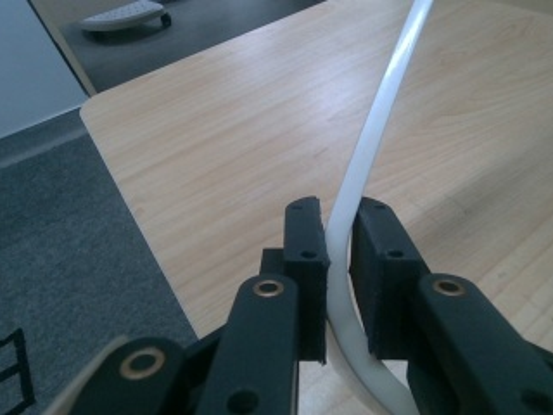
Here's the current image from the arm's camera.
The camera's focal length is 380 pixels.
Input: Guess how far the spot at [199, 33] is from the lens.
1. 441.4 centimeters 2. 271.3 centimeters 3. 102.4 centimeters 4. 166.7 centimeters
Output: 4
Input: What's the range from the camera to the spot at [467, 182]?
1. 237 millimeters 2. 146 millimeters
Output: 1
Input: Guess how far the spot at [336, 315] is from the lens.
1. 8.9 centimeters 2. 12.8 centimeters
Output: 1
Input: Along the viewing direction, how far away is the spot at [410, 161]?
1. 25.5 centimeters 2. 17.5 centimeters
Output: 1
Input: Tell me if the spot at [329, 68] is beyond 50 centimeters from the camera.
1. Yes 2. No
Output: 2
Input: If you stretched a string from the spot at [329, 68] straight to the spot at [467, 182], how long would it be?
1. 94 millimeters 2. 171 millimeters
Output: 2
